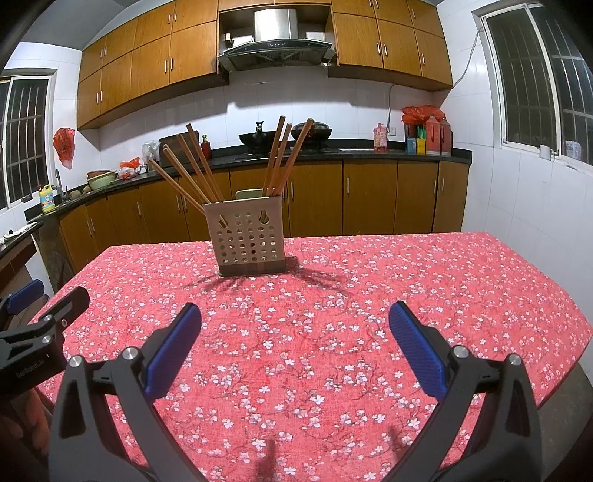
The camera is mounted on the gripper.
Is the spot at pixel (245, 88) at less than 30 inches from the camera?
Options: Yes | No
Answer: No
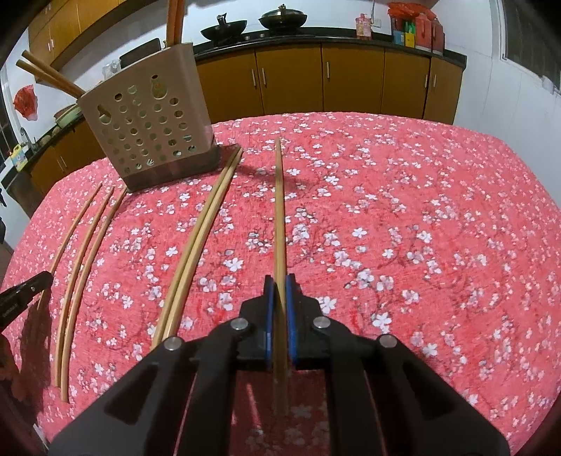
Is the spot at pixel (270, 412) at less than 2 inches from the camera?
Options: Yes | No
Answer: No
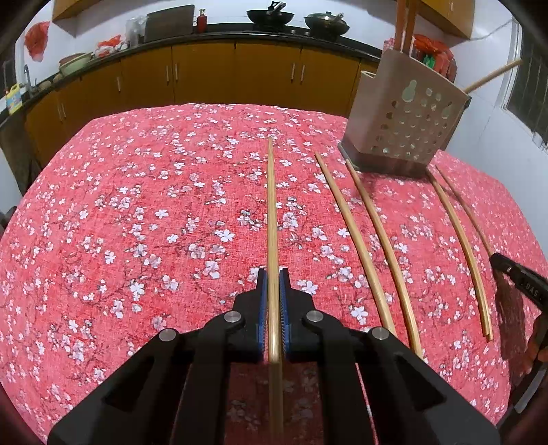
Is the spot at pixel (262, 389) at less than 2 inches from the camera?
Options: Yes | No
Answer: No
